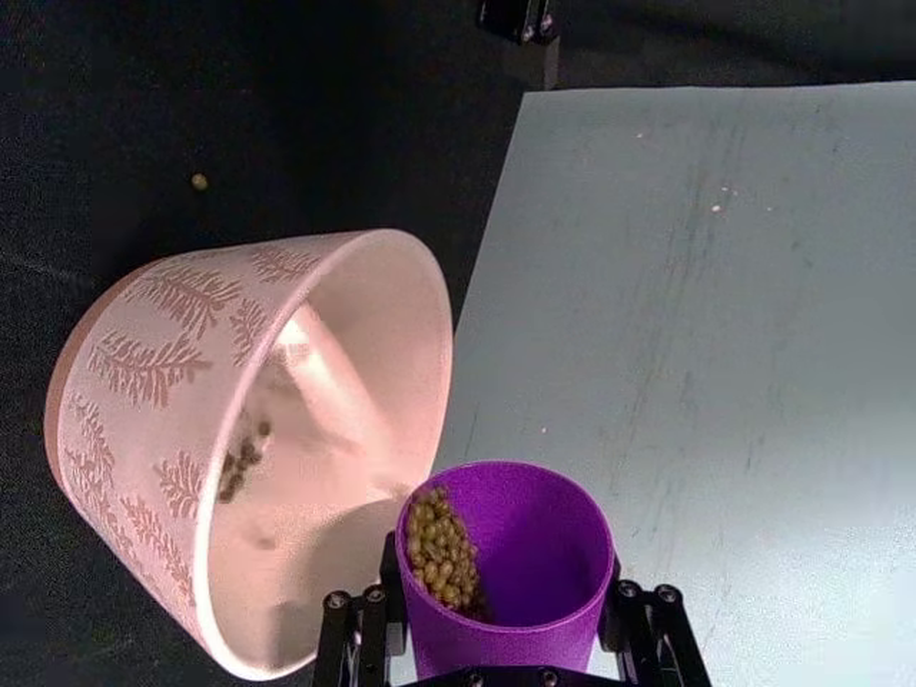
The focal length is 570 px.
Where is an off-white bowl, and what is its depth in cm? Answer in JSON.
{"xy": [171, 404], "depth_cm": 12.6}
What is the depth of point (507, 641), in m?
0.12
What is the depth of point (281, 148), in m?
0.22
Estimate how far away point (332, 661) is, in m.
0.12
